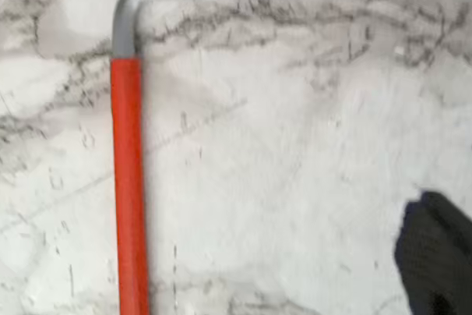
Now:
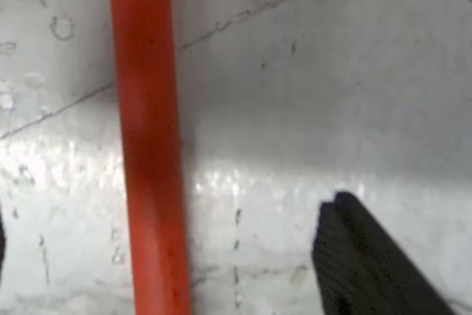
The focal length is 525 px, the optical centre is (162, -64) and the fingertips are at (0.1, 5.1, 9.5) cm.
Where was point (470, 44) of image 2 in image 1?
[283, 151]
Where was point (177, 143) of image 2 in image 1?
[143, 204]
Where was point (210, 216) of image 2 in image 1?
[160, 251]
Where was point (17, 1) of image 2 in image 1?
[67, 128]
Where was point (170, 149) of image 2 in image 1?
[138, 204]
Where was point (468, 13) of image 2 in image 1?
[281, 135]
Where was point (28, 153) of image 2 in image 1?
[66, 213]
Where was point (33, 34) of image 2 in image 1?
[74, 145]
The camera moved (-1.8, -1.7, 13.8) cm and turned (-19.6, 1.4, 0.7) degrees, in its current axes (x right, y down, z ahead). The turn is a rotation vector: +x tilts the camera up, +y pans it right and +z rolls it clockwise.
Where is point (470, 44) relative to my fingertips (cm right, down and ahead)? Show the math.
Match in image 1: (283, 151)
Lens distortion: small
Corrected for the turn = (283, 151) rotated by (19.6, -1.4, -0.7) degrees = (263, -41)
Parallax in x = 263 - 470 = -207 px
Pixels from centre = 263 - 162 = 101 px
Depth = (focal length · move right - pixels from centre · move ahead) / parallax = (525 · (-1.8) - 101 · 13.8) / (-207) = (-945 - 1393.8) / (-207) = -2338.8 / (-207) = 11.3 cm
Right of the camera = (x - centre x) · depth / focal length = (470 - 162) · 11.3 / 525 = 6.6 cm
Down from the camera = (y - centre y) · depth / focal length = (44 - (-64)) · 11.3 / 525 = 2.3 cm
Offset = (right, down, depth) - fingertips = (6.6, 2.3, 11.3) - (0.1, 5.1, 9.5) = (6.5, -2.8, 1.8) cm
Would the fingertips close on that exact spot? no
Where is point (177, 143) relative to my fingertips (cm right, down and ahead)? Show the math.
Match in image 1: (143, 204)
Lens distortion: small, but non-square pixels can throw off triangulation
Estimated depth ≈ 11.2 cm
Right of the camera ≈ 0.3 cm
Down from the camera ≈ 4.1 cm
Offset = (right, down, depth) - fingertips = (0.3, 4.1, 11.2) - (0.1, 5.1, 9.5) = (0.2, -1.0, 1.7) cm
Would the fingertips close on that exact spot? no
